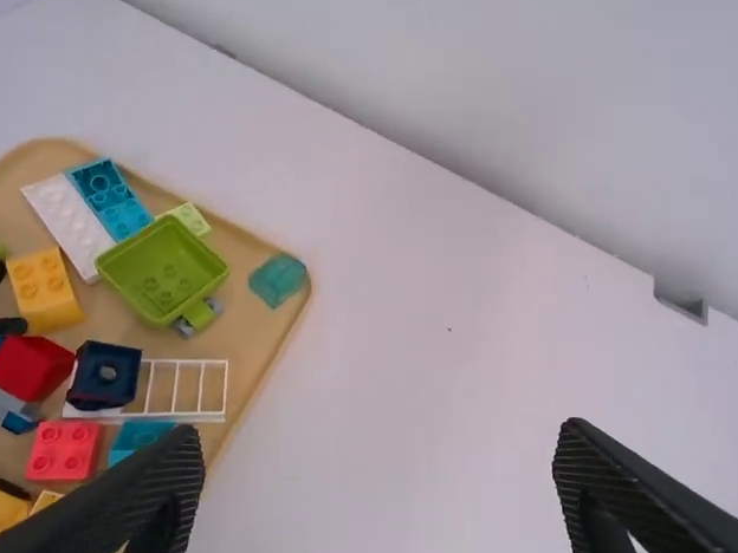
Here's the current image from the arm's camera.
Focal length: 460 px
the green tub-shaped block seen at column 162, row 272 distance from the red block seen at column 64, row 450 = 5 in.
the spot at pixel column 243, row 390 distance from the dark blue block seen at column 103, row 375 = 4 in.
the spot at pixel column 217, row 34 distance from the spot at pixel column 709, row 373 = 25 in.
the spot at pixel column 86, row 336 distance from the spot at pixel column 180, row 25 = 15 in.
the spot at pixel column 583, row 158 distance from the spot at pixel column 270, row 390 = 15 in.
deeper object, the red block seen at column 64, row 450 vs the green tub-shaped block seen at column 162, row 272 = The green tub-shaped block.
